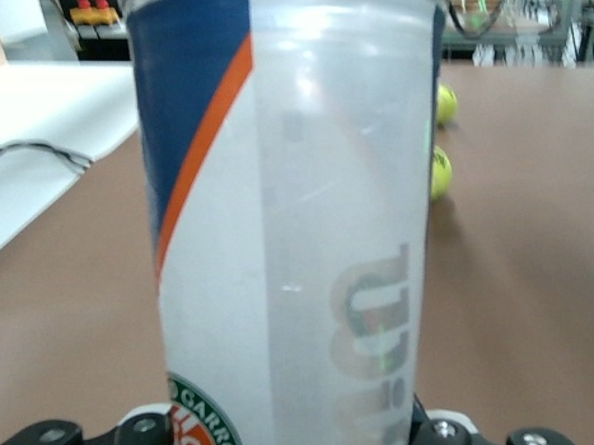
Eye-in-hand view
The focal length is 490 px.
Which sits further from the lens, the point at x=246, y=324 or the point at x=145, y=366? The point at x=145, y=366.
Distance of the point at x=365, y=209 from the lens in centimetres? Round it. 9 cm.
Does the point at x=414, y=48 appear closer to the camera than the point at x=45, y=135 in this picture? Yes.
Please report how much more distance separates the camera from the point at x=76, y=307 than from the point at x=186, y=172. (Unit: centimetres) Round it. 36 cm.
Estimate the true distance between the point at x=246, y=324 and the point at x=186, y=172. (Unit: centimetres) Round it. 3 cm.
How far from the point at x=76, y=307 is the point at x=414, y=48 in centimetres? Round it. 44 cm.
